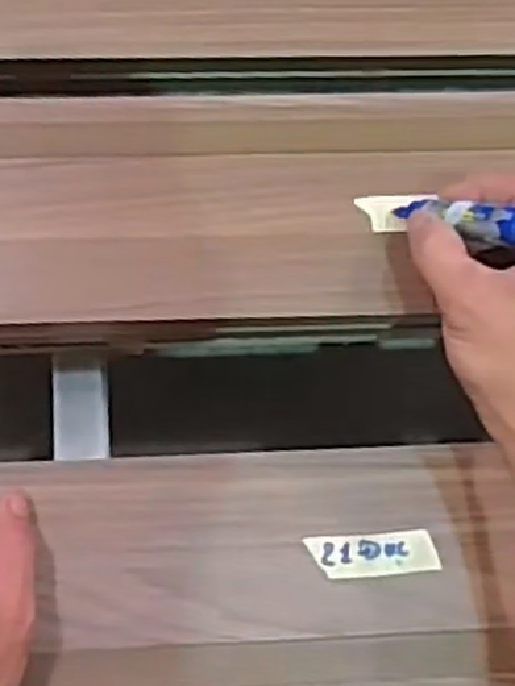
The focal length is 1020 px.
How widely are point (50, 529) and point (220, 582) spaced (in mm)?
87

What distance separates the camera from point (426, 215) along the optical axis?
0.49 m

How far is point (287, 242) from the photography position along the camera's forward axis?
0.53 m

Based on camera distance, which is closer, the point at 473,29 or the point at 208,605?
the point at 208,605

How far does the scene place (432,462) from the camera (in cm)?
53.6

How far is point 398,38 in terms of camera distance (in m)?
0.62

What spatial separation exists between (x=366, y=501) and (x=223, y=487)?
0.07 m

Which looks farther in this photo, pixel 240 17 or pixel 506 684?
pixel 240 17

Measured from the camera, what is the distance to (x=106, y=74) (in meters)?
0.60

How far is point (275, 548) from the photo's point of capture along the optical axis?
20.28 inches

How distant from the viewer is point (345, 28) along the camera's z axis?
2.017 feet

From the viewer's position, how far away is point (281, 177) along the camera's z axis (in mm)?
540

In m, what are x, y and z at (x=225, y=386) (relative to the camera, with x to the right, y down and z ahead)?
(-0.025, 0.034, 0.814)

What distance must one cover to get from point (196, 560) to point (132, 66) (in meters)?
0.29

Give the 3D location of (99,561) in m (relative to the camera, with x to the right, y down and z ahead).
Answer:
(-0.078, 0.107, 0.508)

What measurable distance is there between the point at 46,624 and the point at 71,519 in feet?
0.17

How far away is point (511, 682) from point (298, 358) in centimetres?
35.0

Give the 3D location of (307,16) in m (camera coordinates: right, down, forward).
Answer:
(0.031, -0.198, 0.608)

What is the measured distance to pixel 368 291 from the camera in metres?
0.52

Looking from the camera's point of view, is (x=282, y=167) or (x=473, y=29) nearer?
(x=282, y=167)

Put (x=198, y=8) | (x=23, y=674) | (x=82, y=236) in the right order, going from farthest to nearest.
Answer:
(x=198, y=8) → (x=82, y=236) → (x=23, y=674)

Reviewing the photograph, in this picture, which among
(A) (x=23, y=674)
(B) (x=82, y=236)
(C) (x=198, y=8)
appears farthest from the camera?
(C) (x=198, y=8)

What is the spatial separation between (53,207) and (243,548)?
200mm
